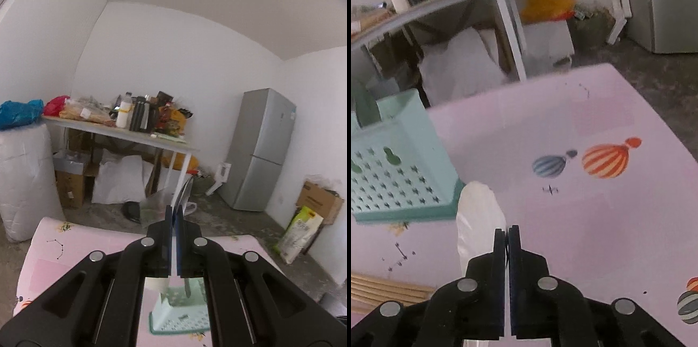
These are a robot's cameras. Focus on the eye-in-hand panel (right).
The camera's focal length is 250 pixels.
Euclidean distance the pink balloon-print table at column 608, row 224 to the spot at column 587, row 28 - 1843 millimeters
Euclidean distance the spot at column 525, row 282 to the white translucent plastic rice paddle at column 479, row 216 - 68 millimeters
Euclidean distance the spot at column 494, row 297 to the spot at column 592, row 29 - 2019 millimeters
